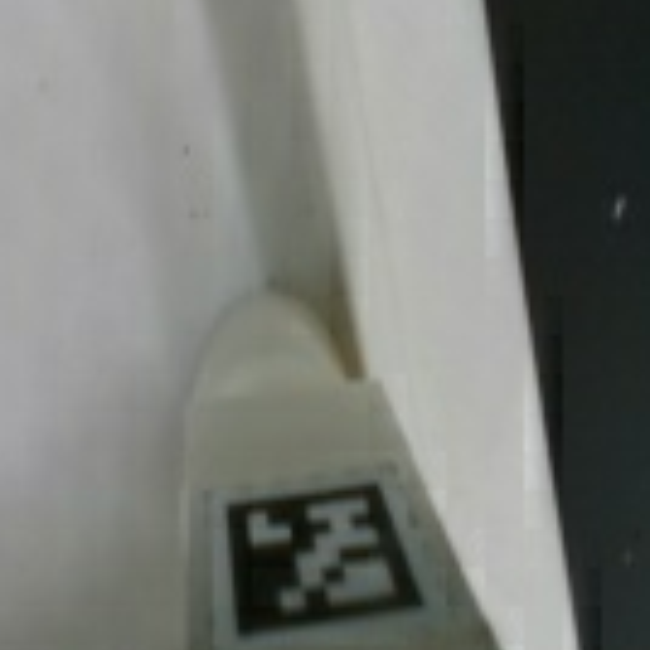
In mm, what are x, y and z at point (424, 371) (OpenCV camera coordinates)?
(17, 4, 129)

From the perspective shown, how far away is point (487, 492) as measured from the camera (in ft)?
0.437

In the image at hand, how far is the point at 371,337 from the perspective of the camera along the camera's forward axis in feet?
0.415

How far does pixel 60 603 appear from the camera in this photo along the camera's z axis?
0.154 meters

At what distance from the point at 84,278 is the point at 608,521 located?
114mm

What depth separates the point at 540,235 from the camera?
158 millimetres

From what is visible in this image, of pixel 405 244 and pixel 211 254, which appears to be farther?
pixel 211 254

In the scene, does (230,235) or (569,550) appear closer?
(230,235)

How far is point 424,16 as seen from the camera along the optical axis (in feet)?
0.396

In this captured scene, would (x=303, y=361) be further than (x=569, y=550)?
No

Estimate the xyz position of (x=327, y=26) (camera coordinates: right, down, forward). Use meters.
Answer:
(0.000, -0.026, 0.119)

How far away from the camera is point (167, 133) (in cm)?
14.4

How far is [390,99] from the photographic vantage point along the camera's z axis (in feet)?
0.400

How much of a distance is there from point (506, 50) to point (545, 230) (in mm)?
22

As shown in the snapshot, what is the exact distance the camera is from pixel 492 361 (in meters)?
0.130

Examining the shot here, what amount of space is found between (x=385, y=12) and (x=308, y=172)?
3.2 centimetres

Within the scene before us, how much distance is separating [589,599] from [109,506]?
0.343 ft

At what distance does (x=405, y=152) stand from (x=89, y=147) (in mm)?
60

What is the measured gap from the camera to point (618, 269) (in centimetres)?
16.1

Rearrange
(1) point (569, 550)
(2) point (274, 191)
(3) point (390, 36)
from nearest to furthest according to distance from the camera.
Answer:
(3) point (390, 36) < (2) point (274, 191) < (1) point (569, 550)

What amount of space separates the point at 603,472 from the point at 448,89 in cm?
7.2

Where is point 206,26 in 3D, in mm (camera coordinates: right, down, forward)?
(-22, -31, 142)

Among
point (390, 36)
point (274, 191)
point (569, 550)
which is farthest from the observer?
point (569, 550)
